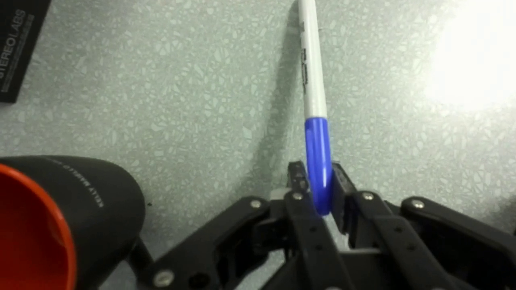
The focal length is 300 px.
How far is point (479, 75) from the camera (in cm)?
18.2
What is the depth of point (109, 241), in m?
0.154
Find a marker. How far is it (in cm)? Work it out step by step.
Position in the image: (316, 114)
Edges: (304, 108), (326, 106)
Size in the image = sqrt((326 - 304)**2 + (108 - 106)**2) = 22 px
Real size ~ 1.2 cm
Distance from the camera = focal length * real size / size in the image = 300 * 1.2 / 22 = 16.4 cm
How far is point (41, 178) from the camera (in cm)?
13.1
